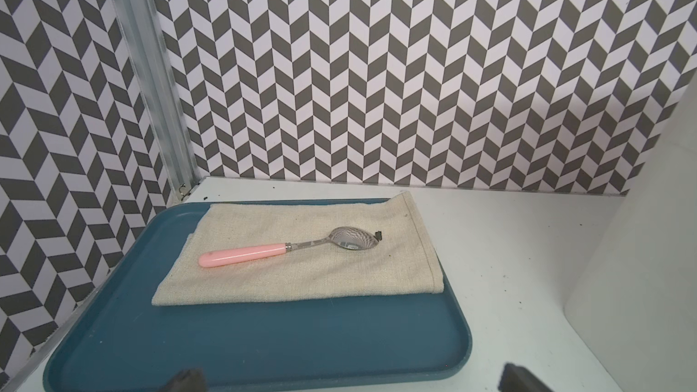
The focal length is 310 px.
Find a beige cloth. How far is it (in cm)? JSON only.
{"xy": [393, 269], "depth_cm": 29.4}
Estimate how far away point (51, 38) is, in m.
0.300
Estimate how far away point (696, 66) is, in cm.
40.9
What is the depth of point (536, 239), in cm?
37.0
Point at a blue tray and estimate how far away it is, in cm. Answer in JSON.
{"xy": [262, 347], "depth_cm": 24.5}
